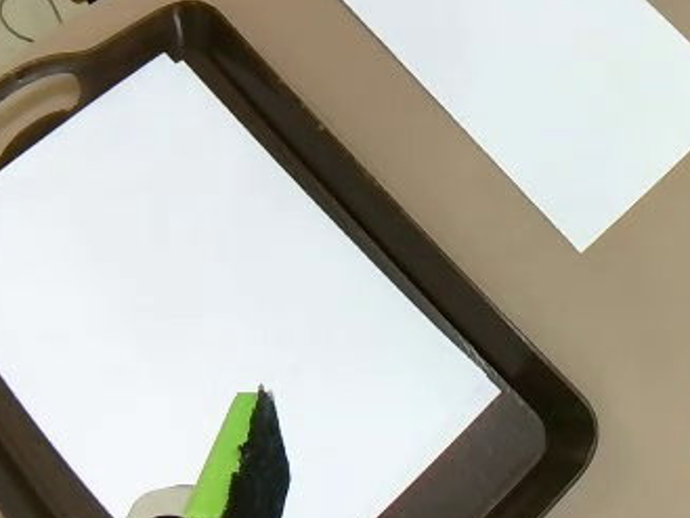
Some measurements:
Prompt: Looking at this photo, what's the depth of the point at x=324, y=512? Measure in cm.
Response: Approximately 40.3 cm.

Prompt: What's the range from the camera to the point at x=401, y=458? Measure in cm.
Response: It's about 41.7 cm away.

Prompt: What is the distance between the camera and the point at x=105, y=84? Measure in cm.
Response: Estimated at 48.0 cm.

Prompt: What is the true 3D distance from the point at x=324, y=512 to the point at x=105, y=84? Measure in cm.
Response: approx 30.0 cm

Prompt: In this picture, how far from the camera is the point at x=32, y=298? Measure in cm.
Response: Looks like 43.0 cm.

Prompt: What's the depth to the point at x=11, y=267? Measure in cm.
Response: Roughly 43.5 cm.

